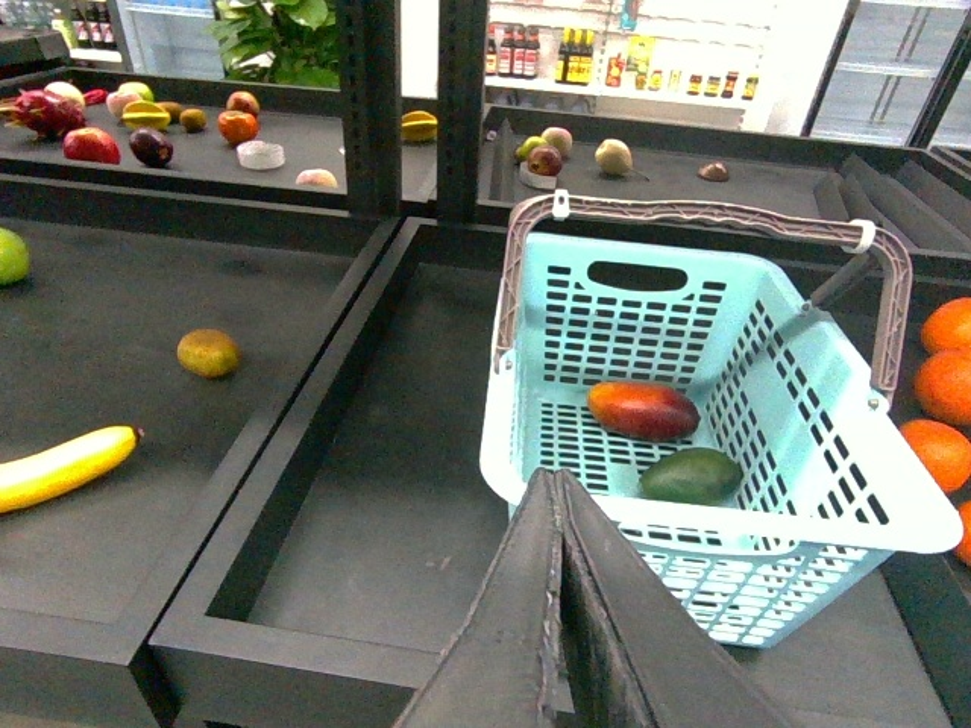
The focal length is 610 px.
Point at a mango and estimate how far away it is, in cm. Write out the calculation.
Location: (645, 410)
Opposite edges: (590, 408), (699, 415)
Span in the image = sqrt((699 - 590)**2 + (415 - 408)**2) = 109 px
Physical span ~ 11.6 cm
Depth = focal length * physical span / span in the image = 610 * 11.6 / 109 = 64.9 cm
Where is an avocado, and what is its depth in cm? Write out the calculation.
Location: (691, 473)
Opposite edges: (645, 470), (741, 480)
Span in the image = sqrt((741 - 645)**2 + (480 - 470)**2) = 97 px
Physical span ~ 9.2 cm
Depth = focal length * physical span / span in the image = 610 * 9.2 / 97 = 57.9 cm
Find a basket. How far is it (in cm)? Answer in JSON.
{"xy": [850, 486], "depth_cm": 42.9}
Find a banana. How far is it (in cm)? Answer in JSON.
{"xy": [62, 464], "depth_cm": 54.5}
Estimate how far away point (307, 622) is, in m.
0.472
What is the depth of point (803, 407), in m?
0.511
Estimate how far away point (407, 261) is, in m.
0.911
